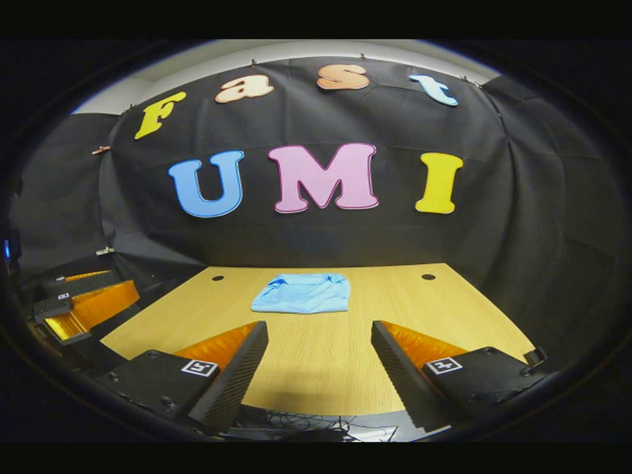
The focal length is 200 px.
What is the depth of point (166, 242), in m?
0.685
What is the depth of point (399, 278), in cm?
73.4
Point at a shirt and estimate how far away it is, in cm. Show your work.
Pixel: (302, 293)
Edge pixels: (258, 294), (349, 293)
Size in the image = √((349 − 258)² + (294 − 293)²) = 91 px
Physical size ≈ 32.3 cm
Distance = focal length × physical size / size in the image = 200 × 32.3 / 91 = 71.0 cm
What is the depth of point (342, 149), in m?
0.584
